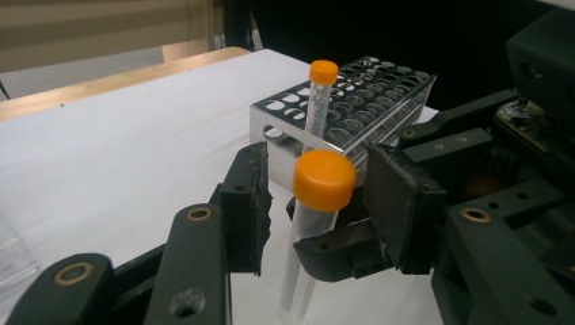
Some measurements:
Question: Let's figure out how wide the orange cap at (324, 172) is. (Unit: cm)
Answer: 1.9 centimetres

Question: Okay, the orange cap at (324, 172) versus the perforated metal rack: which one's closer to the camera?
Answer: The orange cap

